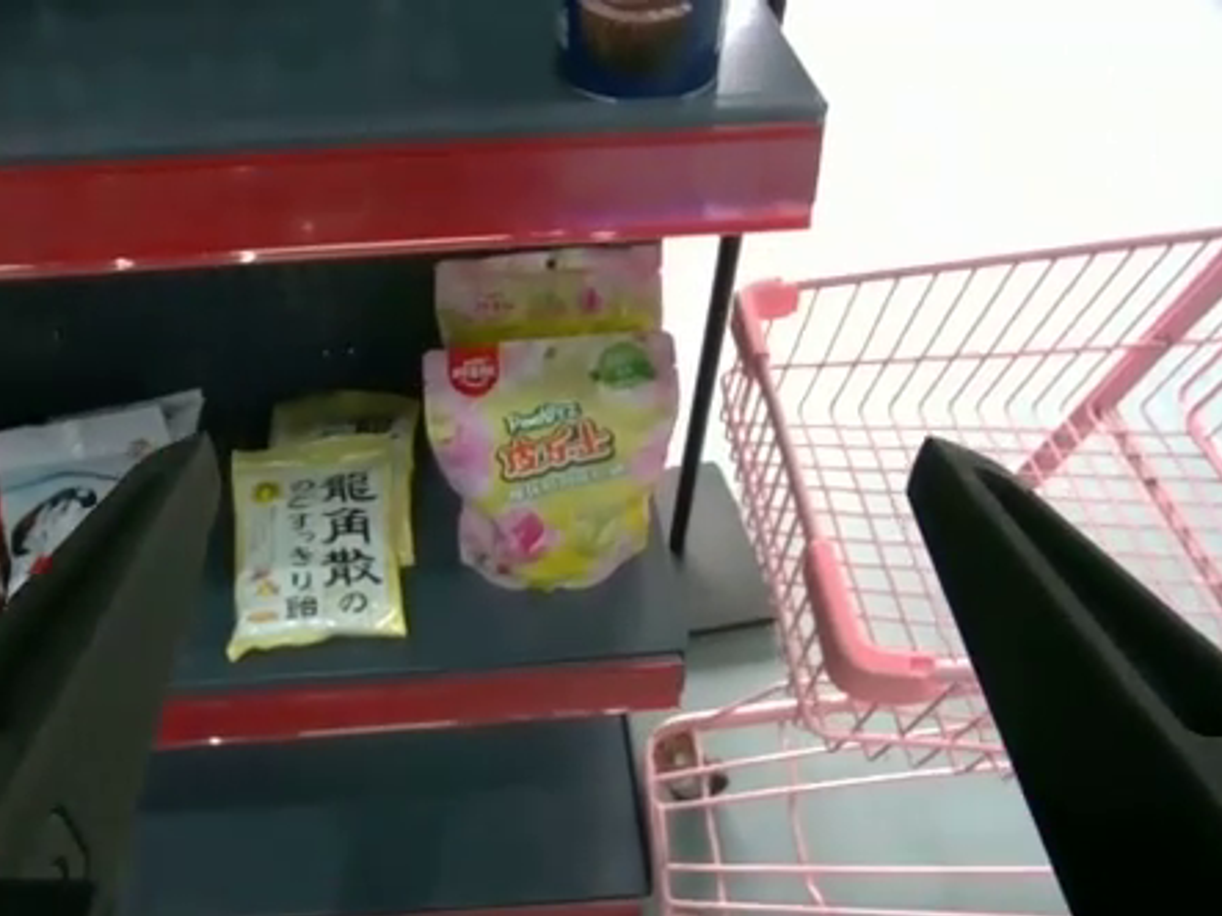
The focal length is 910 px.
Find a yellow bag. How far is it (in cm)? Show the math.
Pixel: (313, 539)
Edge pixels: (237, 552), (391, 541)
Apparent span = √((391 - 237)² + (552 - 541)²) = 154 px
Actual span ≈ 12.2 cm
Distance from the camera = focal length × actual span / apparent span = 910 × 12.2 / 154 = 72.1 cm
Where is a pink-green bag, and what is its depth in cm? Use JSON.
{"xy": [550, 440], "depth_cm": 62.2}
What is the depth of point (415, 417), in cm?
81.3
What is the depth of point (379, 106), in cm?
34.0
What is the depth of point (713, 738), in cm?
122.1
